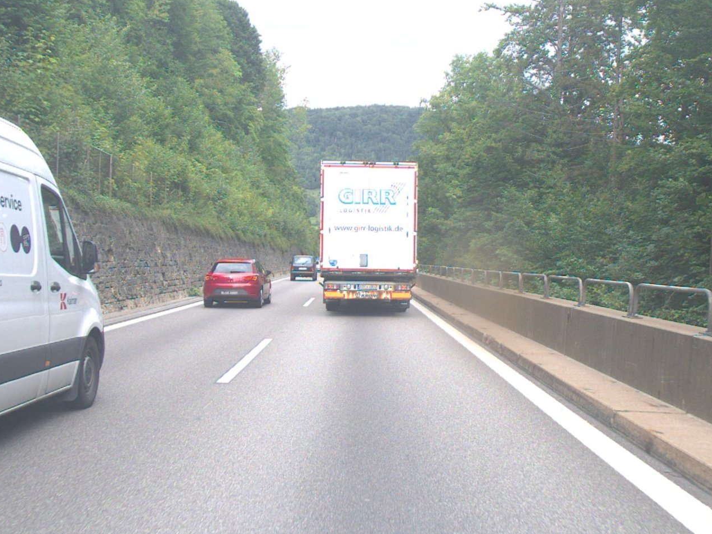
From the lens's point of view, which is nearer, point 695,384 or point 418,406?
point 695,384

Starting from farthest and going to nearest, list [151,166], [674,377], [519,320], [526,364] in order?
[151,166]
[519,320]
[526,364]
[674,377]

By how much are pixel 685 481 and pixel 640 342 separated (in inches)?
156

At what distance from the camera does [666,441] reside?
700 centimetres

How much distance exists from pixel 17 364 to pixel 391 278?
1812cm

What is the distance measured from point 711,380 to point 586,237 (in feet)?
89.6

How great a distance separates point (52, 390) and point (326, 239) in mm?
15379

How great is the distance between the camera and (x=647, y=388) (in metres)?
9.65

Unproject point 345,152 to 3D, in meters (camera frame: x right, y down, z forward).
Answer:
(-0.28, -2.79, 23.21)

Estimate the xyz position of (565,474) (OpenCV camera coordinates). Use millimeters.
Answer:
(1504, 1423, 6505)

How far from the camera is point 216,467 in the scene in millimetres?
6632

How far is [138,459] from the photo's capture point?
681 cm

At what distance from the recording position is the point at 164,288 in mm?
29401

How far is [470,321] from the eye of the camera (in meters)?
20.0

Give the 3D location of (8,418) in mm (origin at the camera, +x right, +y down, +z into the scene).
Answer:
(-2887, 1203, 7657)

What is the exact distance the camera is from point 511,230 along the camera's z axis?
47.6 m

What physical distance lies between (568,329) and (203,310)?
14.0 metres

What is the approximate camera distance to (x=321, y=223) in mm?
22848

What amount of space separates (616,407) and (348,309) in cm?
1827

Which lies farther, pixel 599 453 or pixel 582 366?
pixel 582 366

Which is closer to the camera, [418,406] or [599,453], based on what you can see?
[599,453]

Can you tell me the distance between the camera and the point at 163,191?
34341 mm

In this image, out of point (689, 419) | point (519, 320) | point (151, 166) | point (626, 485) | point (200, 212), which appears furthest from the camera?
point (200, 212)
